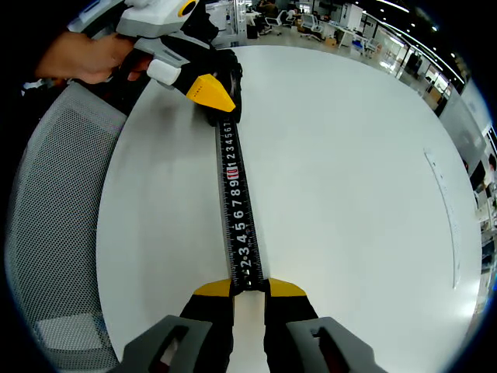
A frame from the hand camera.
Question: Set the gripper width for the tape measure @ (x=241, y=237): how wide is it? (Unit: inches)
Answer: It's about 0.9 in across.

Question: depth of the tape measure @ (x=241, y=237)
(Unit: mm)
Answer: Estimated at 120 mm.

